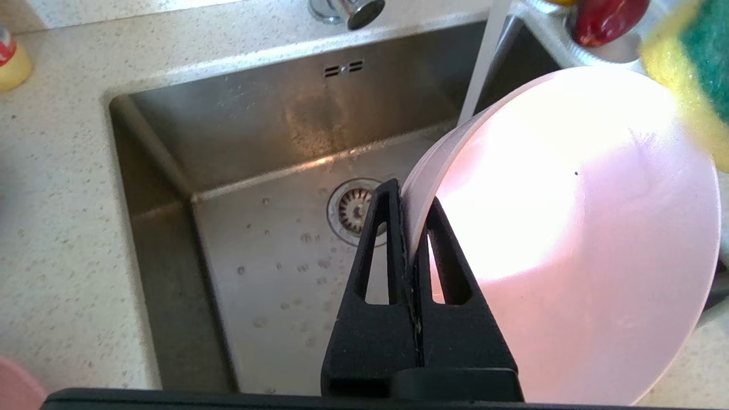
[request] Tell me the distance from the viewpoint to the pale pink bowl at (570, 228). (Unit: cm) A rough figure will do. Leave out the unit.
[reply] 19
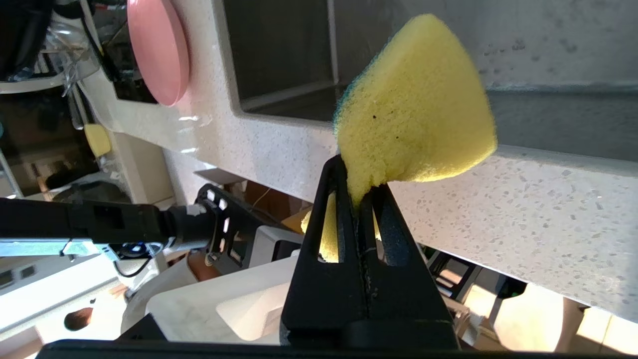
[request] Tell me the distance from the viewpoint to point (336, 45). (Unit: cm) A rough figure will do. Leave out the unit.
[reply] 58
